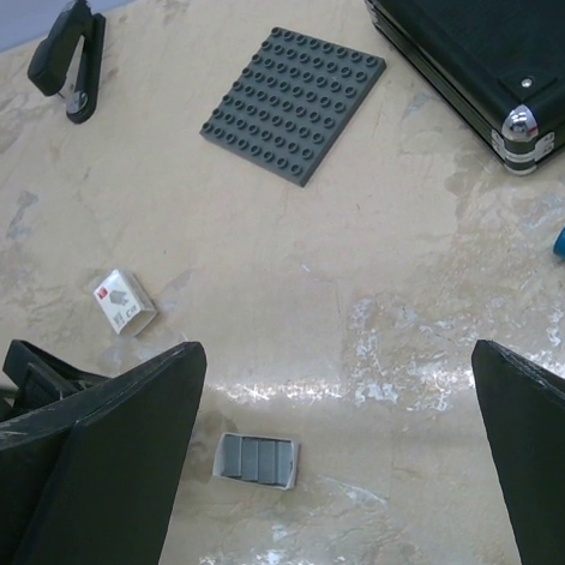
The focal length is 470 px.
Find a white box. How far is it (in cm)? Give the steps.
Pixel: (127, 306)
Endpoints: (105, 315), (143, 290)
Size in pixels = sqrt((143 - 105)**2 + (315 - 290)**2) = 45 px
Physical size ~ 3.7 cm
Depth = focal length * physical size / size in pixels = 470 * 3.7 / 45 = 38.6 cm
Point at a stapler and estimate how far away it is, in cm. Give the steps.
Pixel: (76, 29)
Endpoints: (34, 56), (100, 64)
Size in pixels = sqrt((100 - 34)**2 + (64 - 56)**2) = 66 px
Physical size ~ 6.8 cm
Depth = focal length * physical size / size in pixels = 470 * 6.8 / 66 = 48.4 cm
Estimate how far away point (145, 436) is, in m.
0.107
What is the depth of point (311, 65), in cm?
41.3
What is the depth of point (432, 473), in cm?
29.0
